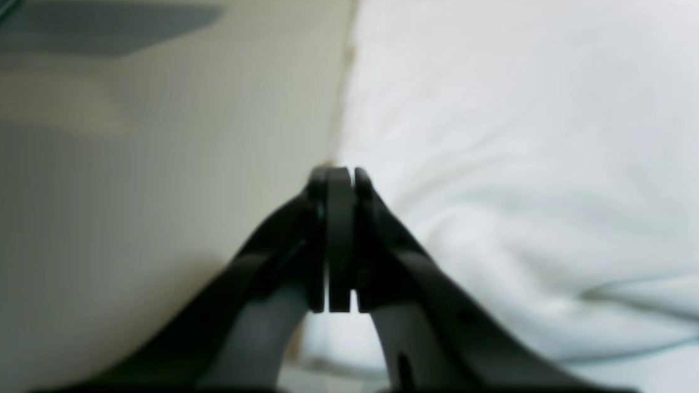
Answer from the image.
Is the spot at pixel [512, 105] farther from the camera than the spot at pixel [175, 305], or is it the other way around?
spot at pixel [512, 105]
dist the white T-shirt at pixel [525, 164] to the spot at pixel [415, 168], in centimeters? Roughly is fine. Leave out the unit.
6
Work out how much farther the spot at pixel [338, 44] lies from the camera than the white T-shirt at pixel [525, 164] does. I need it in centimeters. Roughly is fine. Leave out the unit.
9
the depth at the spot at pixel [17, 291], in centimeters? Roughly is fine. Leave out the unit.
19
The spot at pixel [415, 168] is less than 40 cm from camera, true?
Yes.
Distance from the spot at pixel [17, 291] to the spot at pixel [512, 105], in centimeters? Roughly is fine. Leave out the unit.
32
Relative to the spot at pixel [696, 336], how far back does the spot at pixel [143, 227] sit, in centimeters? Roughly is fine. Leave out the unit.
7
